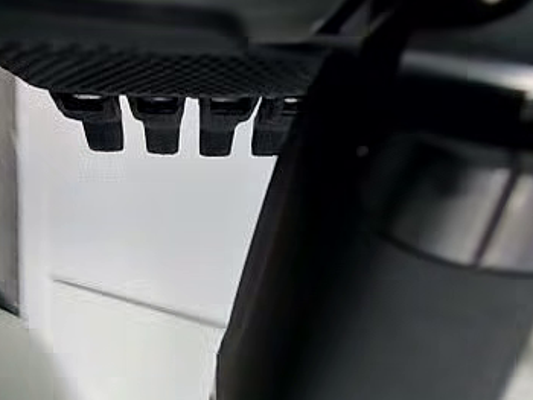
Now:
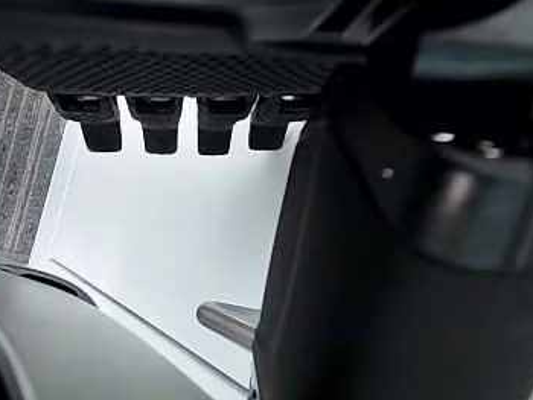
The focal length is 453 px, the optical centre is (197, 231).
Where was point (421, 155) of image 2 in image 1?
on the gripper
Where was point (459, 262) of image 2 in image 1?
on the gripper
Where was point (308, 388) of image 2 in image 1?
on the gripper
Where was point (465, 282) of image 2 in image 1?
on the gripper
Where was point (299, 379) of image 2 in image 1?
on the gripper
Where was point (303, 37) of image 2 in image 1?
on the gripper
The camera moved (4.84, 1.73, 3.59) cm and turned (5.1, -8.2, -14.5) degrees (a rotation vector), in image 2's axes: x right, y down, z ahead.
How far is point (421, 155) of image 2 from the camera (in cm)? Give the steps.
Match in image 1: it moves with the camera, so can't triangulate
Depth ≈ 4.3 cm
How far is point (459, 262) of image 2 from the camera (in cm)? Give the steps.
Match in image 1: it moves with the camera, so can't triangulate
Depth ≈ 4.4 cm
